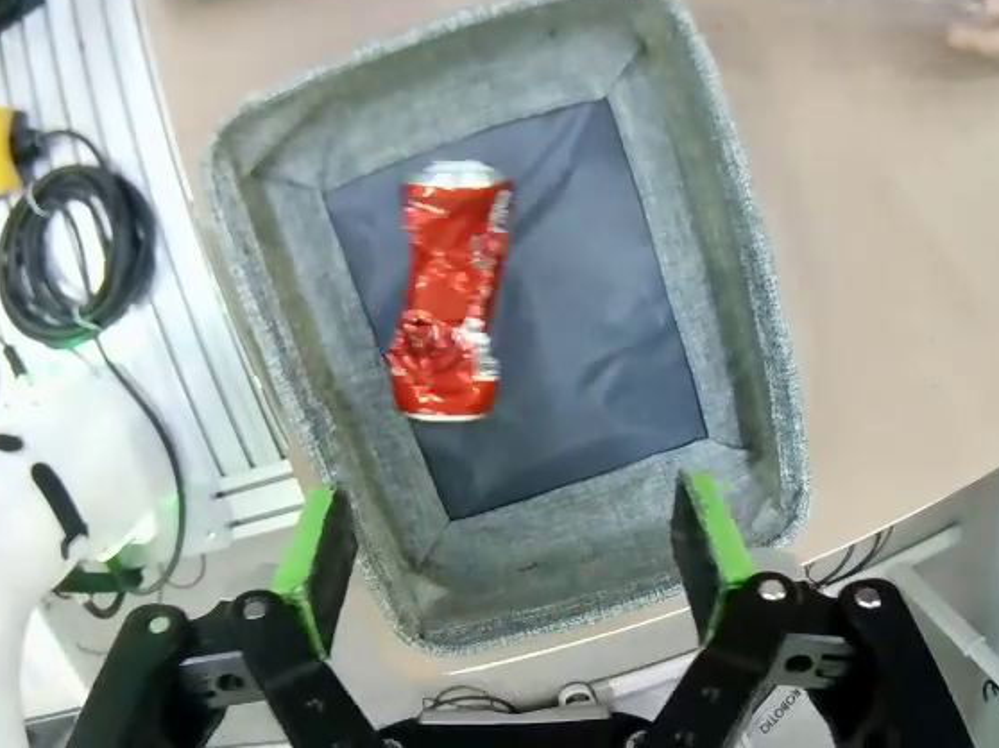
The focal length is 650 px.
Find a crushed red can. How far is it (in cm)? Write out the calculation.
Position in the image: (455, 203)
Edges: (439, 419), (457, 162)
Span in pixels = √((457 − 439)² + (419 − 162)²) = 258 px
Actual span ≈ 12.3 cm
Distance = focal length × actual span / span in pixels = 650 × 12.3 / 258 = 31.0 cm
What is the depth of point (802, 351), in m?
0.369
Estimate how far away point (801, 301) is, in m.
0.362
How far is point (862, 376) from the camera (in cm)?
37.4
